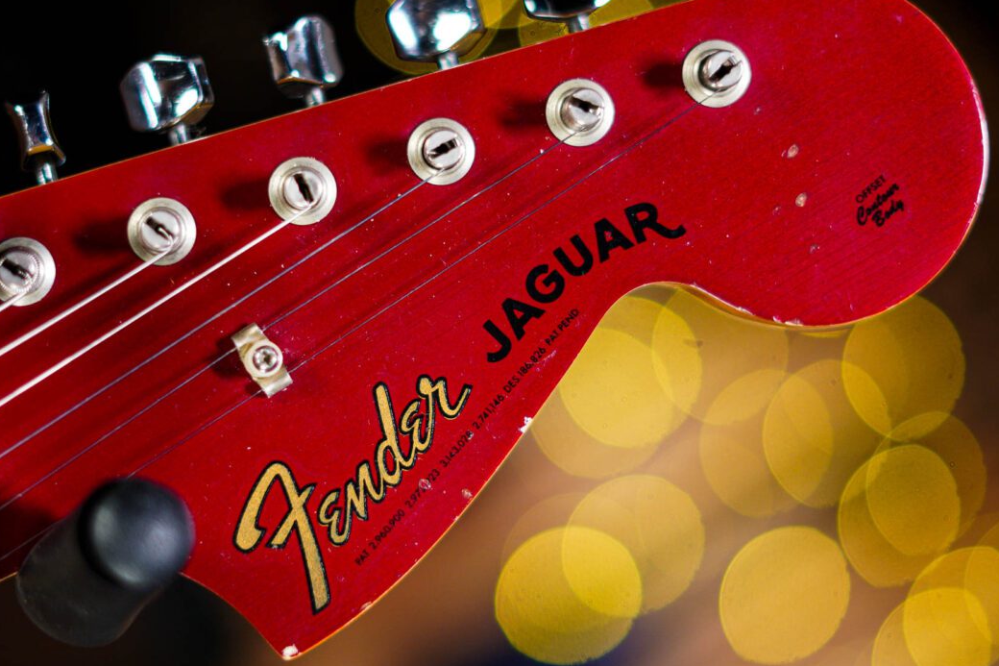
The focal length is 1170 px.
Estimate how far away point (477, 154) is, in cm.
20.6
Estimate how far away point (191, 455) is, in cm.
20.3
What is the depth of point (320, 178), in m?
0.200
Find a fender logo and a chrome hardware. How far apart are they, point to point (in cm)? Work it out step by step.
Fender logo: pixel (354, 487), depth ≈ 20.7 cm
Chrome hardware: pixel (168, 96), depth ≈ 20.0 cm
Difference across the image ≈ 7.4 cm
Depth difference = 20.7 - 20.0 = 0.7 cm
Straight-line distance = √(difference across the image² + depth difference²) = √(7.4² + 0.7²) = 7.4 cm
